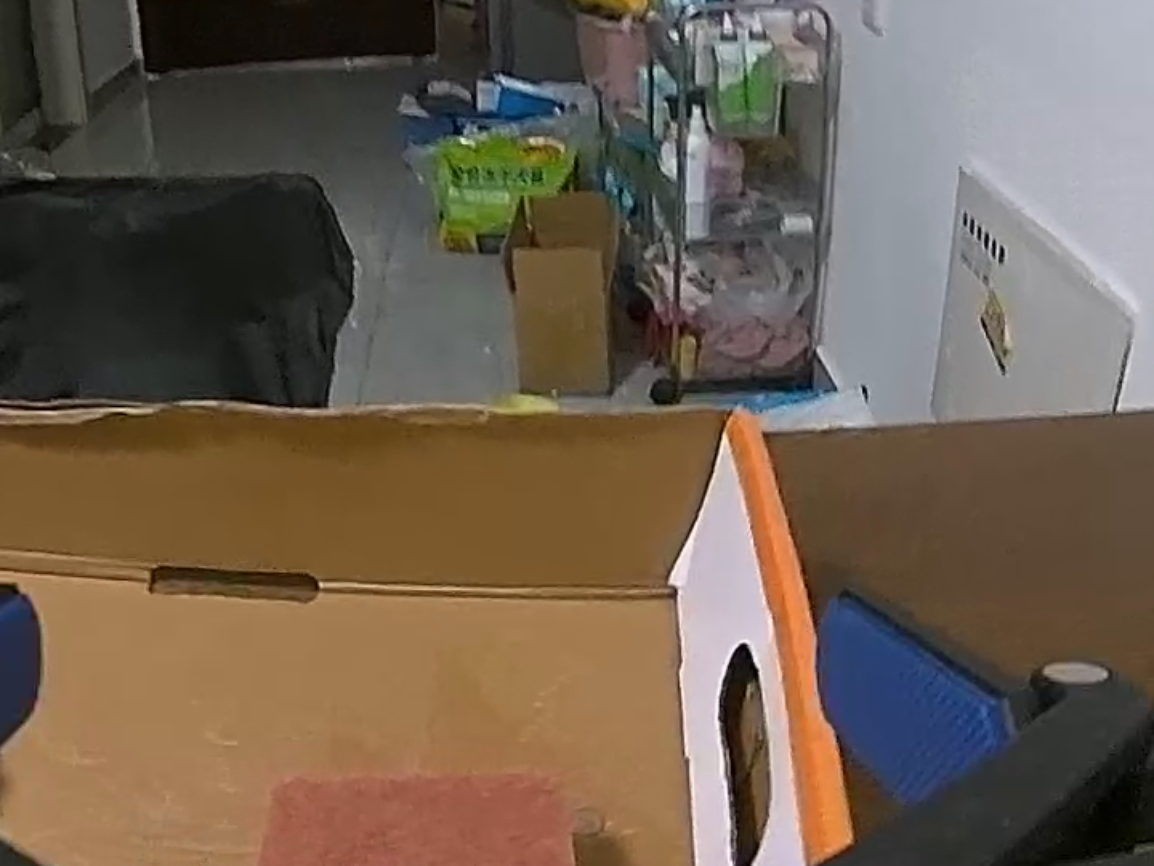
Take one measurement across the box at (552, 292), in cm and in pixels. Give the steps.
Physical size: about 17.3 cm
Edge pixels: (510, 292), (613, 292)
Apparent size = 613 - 510 = 103 px
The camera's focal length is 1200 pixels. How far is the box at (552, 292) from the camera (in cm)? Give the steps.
Depth = focal length * physical size / apparent size = 1200 * 17.3 / 103 = 201.6 cm
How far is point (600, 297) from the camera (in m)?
2.00
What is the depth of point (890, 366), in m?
1.60
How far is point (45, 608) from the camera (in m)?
0.38
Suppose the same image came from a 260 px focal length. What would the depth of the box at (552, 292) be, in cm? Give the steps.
Depth = focal length * physical size / apparent size = 260 * 17.3 / 103 = 43.7 cm
